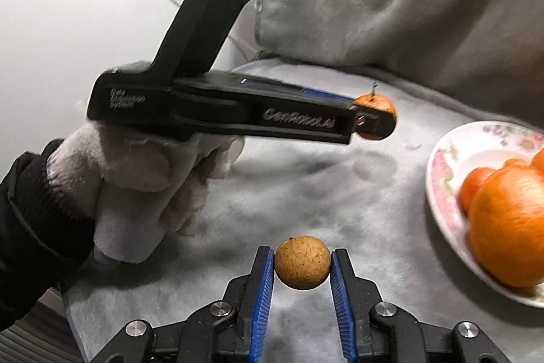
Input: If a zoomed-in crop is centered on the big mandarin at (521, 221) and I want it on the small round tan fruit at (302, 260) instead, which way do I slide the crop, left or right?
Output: left
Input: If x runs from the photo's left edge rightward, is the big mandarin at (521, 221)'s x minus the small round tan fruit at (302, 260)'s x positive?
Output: yes
